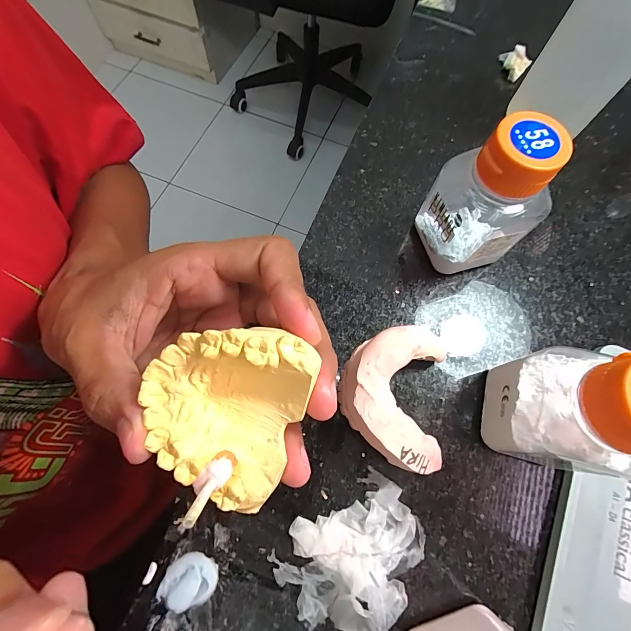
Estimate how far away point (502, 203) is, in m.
0.140
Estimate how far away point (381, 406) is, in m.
0.138
